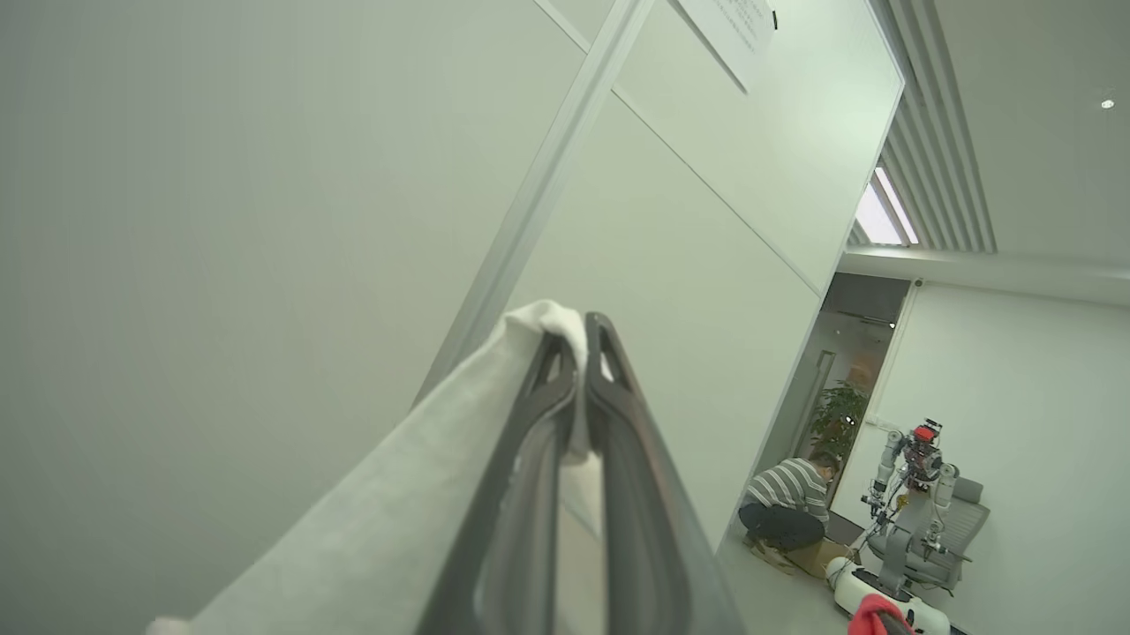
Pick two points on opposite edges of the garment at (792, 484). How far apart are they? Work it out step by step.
Physical size ≈ 30.8 cm
Endpoints: (786, 507), (799, 459)
Size in pixels = √((799 - 786)² + (507 - 459)²) = 50 px
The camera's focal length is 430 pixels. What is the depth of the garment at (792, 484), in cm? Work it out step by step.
Depth = focal length · physical size / size in pixels = 430 · 30.8 / 50 = 264.9 cm
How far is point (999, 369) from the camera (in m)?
2.655
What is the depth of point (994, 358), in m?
2.698
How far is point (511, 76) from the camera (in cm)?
57.2
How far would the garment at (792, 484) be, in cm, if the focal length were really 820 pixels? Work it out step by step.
Depth = focal length · physical size / size in pixels = 820 · 30.8 / 50 = 505.1 cm
